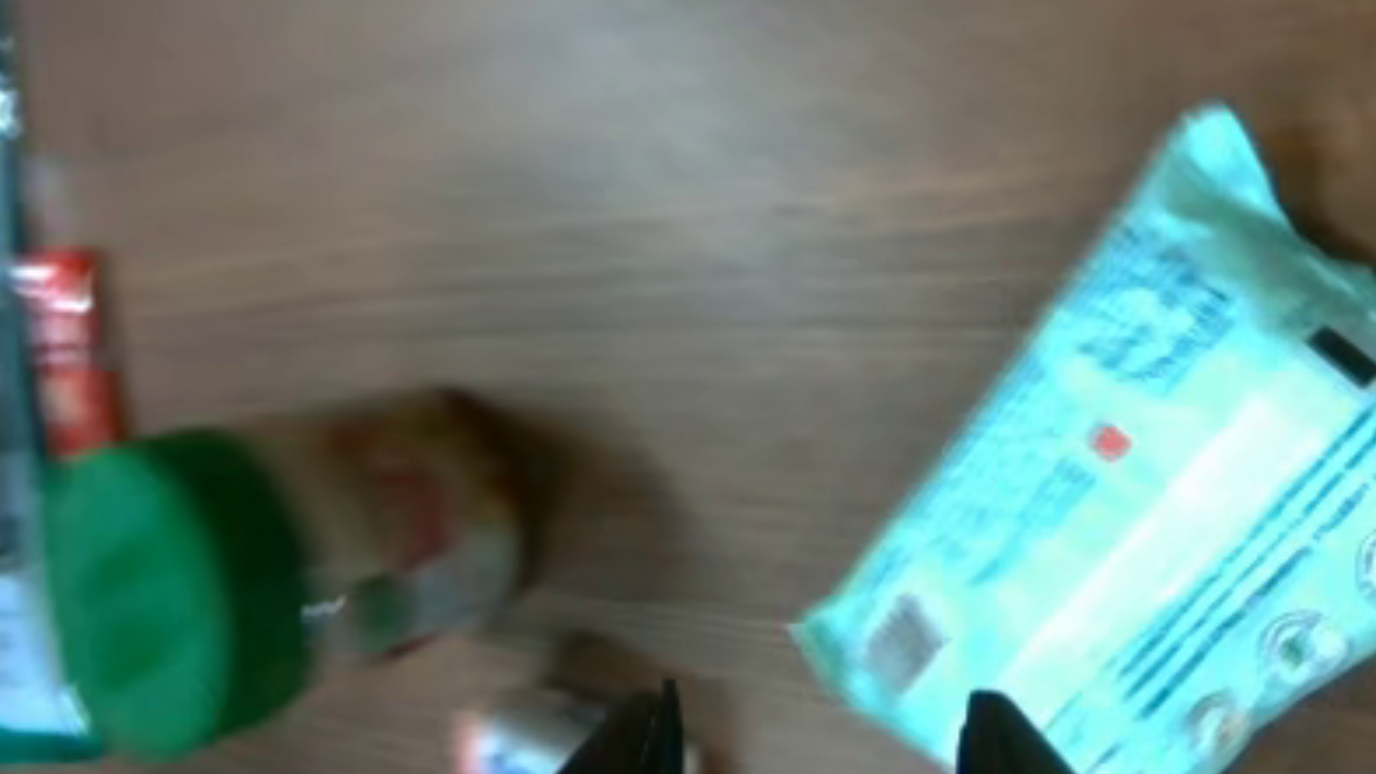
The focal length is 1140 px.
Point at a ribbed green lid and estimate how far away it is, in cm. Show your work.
Pixel: (173, 537)
Edge pixels: (150, 438), (210, 740)
Apparent size = sqrt((210 - 150)^2 + (740 - 438)^2) = 308 px
Physical size: about 6.1 cm
Depth = focal length * physical size / apparent size = 1140 * 6.1 / 308 = 22.6 cm
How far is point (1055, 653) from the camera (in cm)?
18.8
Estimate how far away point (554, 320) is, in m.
0.275
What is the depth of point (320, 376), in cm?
32.2
